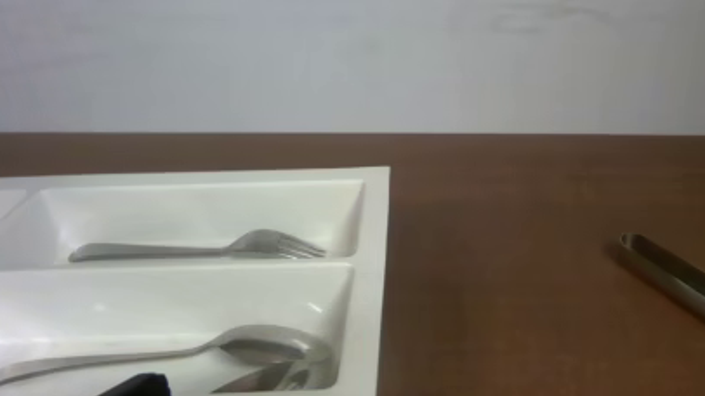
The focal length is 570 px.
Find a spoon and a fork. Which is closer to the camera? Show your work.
Spoon: at (263, 344), depth ≈ 33.0 cm
Fork: at (263, 244), depth ≈ 42.4 cm
Depths: 33.0 < 42.4
Answer: spoon
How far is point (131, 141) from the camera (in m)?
0.62
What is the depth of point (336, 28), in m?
0.58
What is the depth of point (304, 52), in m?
0.59
